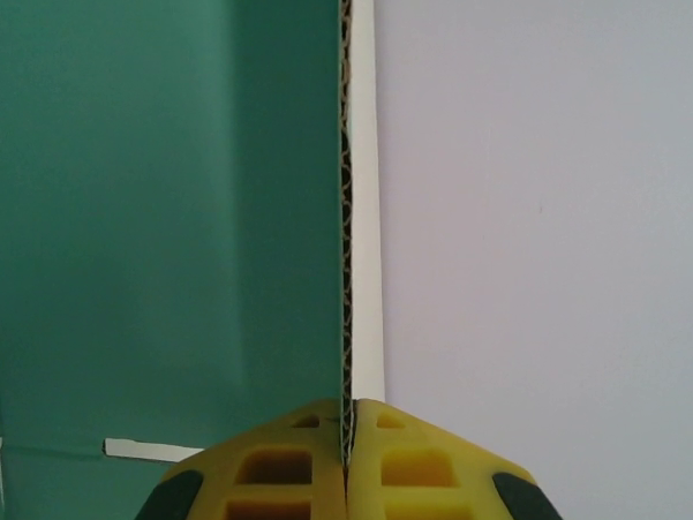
1. Based on this photo, what's the distance between the spot at pixel (270, 439) and the spot at pixel (216, 465) (mm)? Number only.
10
2. How far is the spot at pixel (427, 89) from me, looking through this camera (mm)? Number only.
475
3. what depth is the spot at pixel (216, 465) at
Give it in mm. Number only.
66
